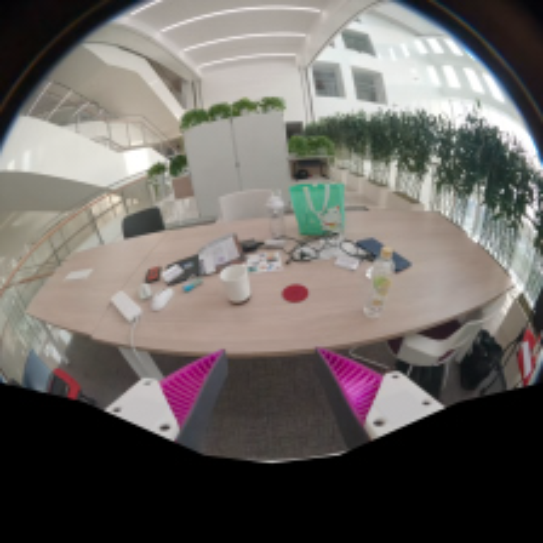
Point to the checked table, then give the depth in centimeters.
not in this picture

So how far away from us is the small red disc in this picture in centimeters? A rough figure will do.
72

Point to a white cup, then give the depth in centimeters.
238,284, 66 cm

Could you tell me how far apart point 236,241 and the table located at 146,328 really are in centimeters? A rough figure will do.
56

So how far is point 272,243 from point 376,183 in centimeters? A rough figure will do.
360

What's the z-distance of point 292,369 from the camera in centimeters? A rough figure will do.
122

